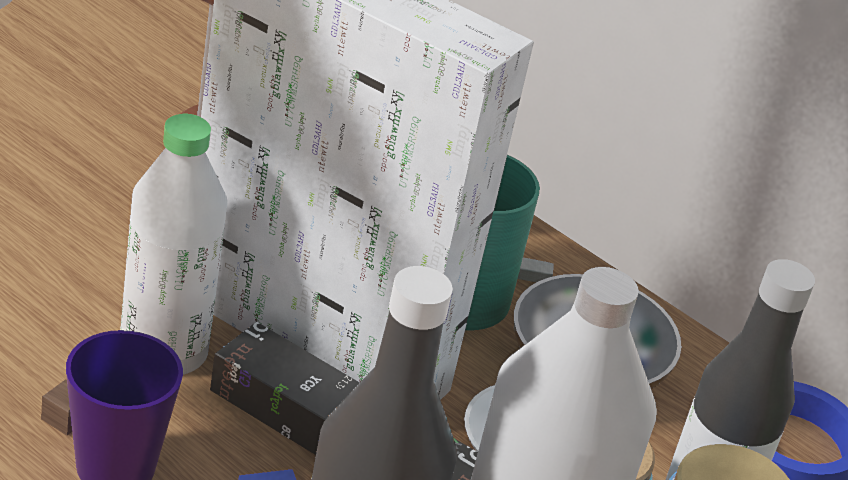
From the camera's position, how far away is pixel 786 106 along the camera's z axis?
1745 millimetres

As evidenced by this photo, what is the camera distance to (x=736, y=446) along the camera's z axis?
3.635ft

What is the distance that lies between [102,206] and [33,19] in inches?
10.58

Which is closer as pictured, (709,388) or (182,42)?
(709,388)

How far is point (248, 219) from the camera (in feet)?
4.204

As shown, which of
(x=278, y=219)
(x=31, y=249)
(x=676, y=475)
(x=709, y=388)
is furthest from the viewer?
(x=31, y=249)

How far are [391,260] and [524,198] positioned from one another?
0.612 ft

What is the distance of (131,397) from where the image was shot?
1.213 m

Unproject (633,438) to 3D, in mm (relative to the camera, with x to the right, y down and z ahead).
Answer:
(110, 104, 969)

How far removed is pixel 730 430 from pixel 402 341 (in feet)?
0.994

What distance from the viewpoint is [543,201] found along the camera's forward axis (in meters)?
2.005

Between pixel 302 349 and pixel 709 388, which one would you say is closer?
pixel 709 388

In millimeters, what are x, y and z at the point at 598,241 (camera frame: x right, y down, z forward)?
(187, 2, 1973)

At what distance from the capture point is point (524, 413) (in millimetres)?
966

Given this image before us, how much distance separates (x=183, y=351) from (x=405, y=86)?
268 mm

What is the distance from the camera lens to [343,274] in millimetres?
1254

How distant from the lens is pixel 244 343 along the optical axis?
4.189ft
